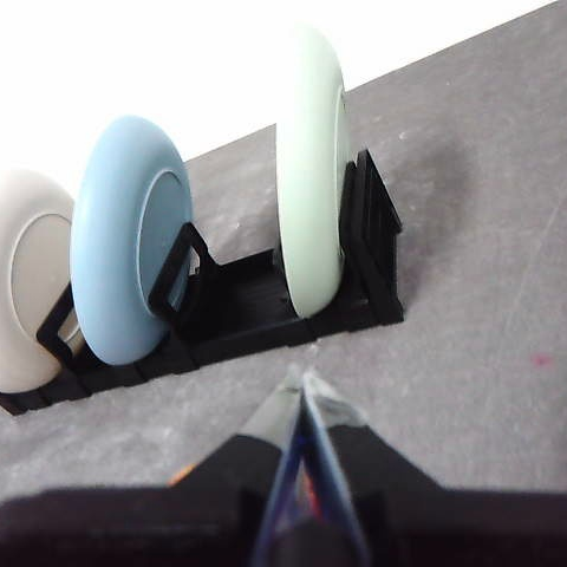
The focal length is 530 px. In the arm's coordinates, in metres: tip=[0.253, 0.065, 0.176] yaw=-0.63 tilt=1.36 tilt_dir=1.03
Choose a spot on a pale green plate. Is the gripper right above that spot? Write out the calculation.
Pale green plate: pixel (311, 164)
Going straight down, the gripper lands: below the image
Error right in the image ≈ -0.001 m
Error up in the image ≈ 0.178 m
Image right, in the arm's axes = (cos(yaw), sin(yaw)) = (cos(-0.63), sin(-0.63)) = (0.808, -0.589)
Image up, in the arm's axes = (-sin(yaw), cos(yaw)) = (0.589, 0.808)
Move = error right * image right + error up * image up = -0.001 * (0.808, -0.589) + 0.178 * (0.589, 0.808) = (0.104, 0.144) m
Target = tip + move = (0.253, 0.065) + (0.104, 0.144) = (0.357, 0.209) m
Length of the move = sqrt(0.104^2 + 0.144^2) = 0.178 m
Lined up (within 0.02 m)? 0.178 >= 0.02, so no
